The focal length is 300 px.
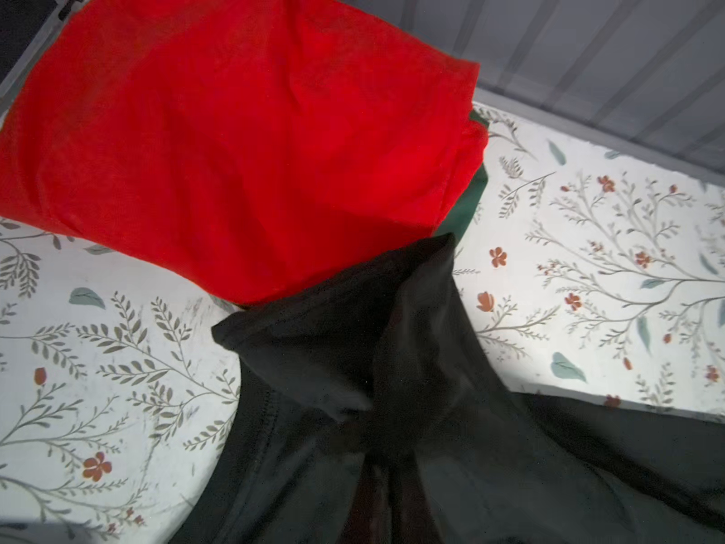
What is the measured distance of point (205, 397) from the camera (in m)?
0.21

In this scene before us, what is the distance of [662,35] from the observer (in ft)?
0.77

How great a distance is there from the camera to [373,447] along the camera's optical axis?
0.295 ft

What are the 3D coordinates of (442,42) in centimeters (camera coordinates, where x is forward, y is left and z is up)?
(29.8, -8.0, 21.3)

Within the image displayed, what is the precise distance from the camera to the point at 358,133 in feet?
0.65

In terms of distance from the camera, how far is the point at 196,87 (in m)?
0.20

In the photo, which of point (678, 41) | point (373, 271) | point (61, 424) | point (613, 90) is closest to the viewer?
point (373, 271)

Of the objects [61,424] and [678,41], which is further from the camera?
[678,41]

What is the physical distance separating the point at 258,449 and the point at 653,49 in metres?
0.43

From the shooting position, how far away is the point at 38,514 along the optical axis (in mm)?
188

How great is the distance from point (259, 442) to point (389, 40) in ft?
0.89

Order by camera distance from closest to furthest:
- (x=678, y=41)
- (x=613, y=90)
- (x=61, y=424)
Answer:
1. (x=61, y=424)
2. (x=678, y=41)
3. (x=613, y=90)

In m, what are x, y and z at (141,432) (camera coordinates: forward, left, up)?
(0.202, 0.136, -0.093)

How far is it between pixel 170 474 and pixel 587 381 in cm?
30.2

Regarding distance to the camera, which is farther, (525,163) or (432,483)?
(525,163)

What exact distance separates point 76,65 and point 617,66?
1.387 feet

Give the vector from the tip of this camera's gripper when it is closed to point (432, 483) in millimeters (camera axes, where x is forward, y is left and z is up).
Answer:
(92, -37, -72)

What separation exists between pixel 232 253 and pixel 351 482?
15.5 cm

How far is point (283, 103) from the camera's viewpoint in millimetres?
199

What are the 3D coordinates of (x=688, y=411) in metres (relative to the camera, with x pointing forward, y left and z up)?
(0.231, -0.272, -0.109)

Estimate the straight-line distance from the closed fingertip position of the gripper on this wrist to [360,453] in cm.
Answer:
12.4

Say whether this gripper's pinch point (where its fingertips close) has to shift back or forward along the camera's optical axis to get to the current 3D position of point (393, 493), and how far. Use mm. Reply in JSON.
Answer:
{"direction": "back", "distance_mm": 24}

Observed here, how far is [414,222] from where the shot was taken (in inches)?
7.50

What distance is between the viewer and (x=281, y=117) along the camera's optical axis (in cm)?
19.8

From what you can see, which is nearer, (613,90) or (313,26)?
(313,26)

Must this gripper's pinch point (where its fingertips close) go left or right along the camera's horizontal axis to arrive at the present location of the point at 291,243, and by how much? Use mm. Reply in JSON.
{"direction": "left", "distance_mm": 49}
